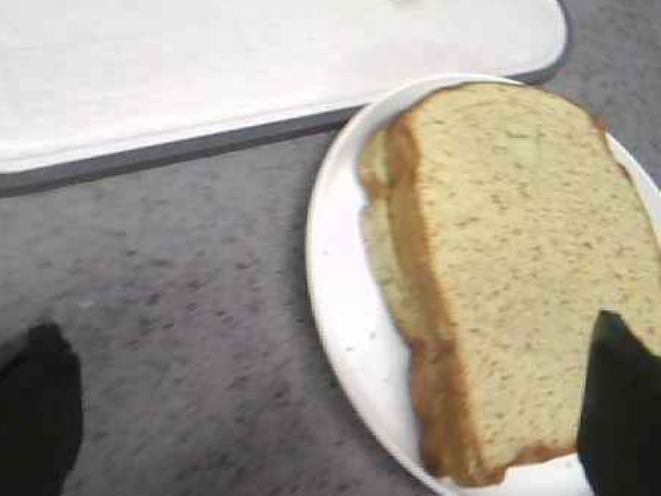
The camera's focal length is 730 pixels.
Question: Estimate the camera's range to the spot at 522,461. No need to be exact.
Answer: 24 cm

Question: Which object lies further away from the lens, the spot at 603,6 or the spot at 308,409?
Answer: The spot at 603,6

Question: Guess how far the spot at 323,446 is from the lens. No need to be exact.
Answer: 25 cm

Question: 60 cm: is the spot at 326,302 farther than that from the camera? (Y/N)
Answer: N

